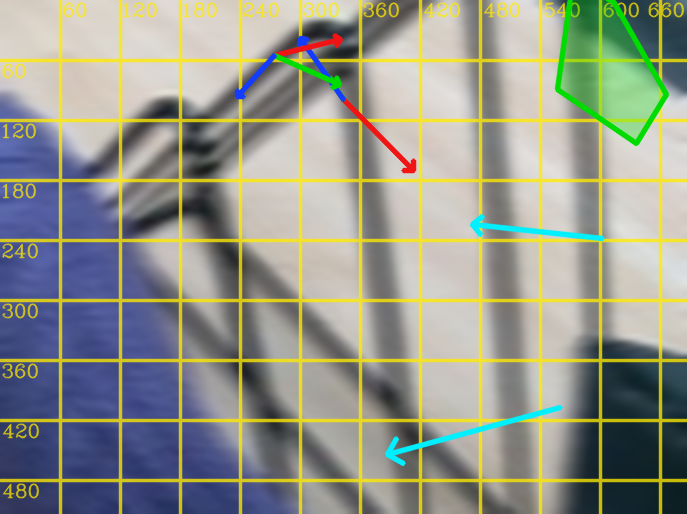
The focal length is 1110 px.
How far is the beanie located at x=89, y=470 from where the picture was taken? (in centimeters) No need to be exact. roughly 15 cm
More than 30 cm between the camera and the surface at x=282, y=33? yes
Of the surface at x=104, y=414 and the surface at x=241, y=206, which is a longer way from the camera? the surface at x=241, y=206
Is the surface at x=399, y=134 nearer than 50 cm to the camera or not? yes
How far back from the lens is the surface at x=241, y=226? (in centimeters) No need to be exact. roughly 39 cm
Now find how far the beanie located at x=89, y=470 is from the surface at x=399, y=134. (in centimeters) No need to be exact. roughly 30 cm
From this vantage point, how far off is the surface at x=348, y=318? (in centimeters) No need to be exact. roughly 37 cm
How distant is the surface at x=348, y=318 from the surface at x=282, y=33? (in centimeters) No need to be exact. roughly 14 cm
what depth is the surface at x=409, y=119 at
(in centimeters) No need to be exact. roughly 43 cm
